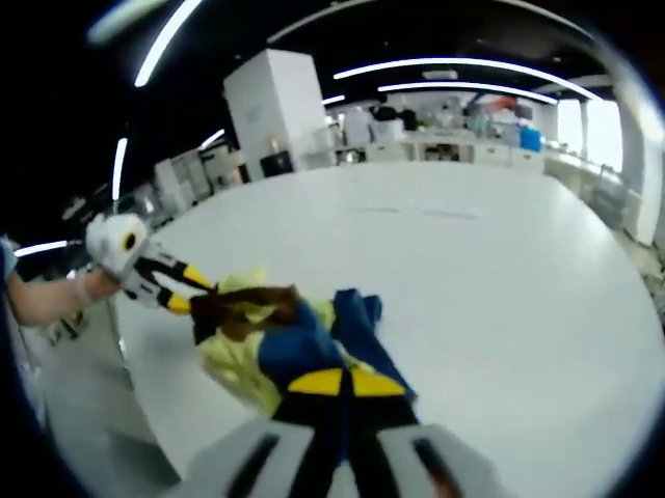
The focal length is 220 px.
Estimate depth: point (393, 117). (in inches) Roughly 131.3 in from the viewpoint.
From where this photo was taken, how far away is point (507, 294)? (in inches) Depth: 8.3 in.
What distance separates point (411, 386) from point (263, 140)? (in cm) Looks like 316.5 cm.
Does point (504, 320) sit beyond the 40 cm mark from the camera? No
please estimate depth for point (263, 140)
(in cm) 247.4 cm.
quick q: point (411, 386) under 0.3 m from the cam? Yes
